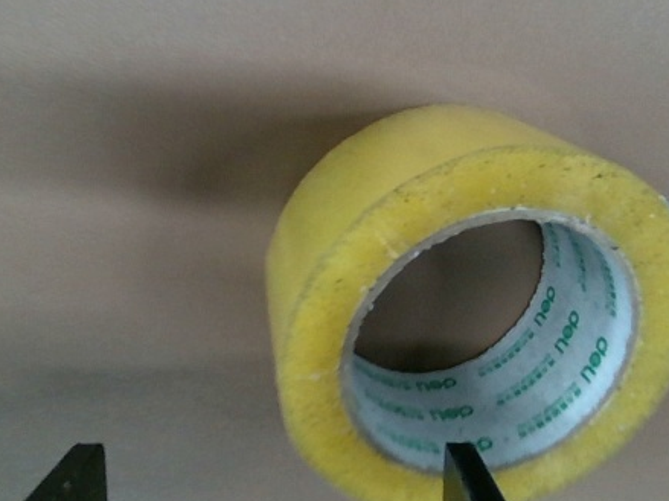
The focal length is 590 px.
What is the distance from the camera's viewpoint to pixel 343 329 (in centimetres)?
13.8

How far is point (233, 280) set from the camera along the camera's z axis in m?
0.186

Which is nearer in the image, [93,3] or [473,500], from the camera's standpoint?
[473,500]

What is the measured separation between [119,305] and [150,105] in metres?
0.063

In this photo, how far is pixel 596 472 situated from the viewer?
250 mm

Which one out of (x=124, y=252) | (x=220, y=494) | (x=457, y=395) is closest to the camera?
(x=124, y=252)

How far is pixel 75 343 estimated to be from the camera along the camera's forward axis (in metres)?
0.184

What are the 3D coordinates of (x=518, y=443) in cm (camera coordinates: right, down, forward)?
(5.4, 5.6, 17.5)

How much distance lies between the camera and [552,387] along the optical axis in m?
0.182

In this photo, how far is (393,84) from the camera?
0.557 ft

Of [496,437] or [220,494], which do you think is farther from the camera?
[220,494]

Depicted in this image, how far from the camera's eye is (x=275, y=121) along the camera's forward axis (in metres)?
0.167

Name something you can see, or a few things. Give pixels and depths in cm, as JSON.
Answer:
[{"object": "table", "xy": [51, 46], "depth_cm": 14.9}, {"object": "tape", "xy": [486, 305], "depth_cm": 20.5}]

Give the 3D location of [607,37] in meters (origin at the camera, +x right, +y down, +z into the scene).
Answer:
(0.081, -0.064, 0.176)

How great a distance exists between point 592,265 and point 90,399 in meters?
0.163

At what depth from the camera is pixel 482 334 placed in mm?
209

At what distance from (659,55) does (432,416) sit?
0.131m

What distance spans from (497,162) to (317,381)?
0.217 feet
